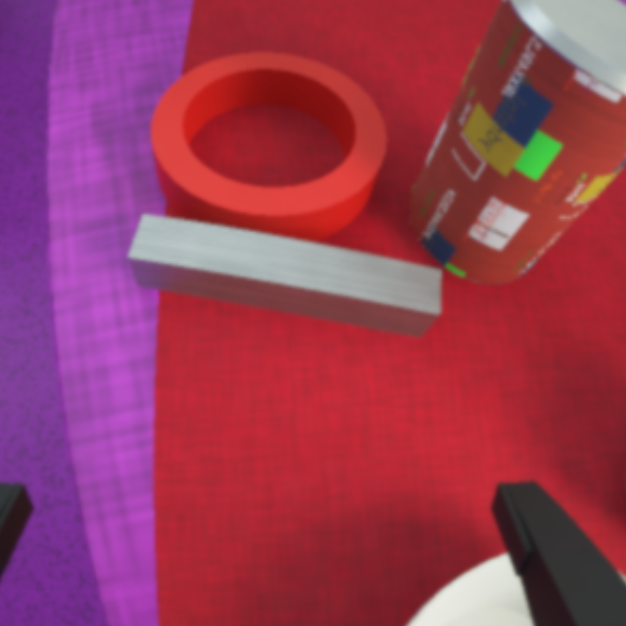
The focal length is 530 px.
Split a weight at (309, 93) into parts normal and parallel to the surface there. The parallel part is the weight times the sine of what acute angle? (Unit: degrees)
89
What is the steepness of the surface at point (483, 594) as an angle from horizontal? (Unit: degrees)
53
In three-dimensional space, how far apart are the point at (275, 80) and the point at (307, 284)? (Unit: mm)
119
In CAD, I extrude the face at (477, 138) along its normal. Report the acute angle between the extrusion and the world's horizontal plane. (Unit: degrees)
0
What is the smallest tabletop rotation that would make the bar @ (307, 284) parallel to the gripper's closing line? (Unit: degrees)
9
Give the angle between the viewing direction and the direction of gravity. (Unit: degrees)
27
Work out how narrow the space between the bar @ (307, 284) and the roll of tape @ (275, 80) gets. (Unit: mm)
7
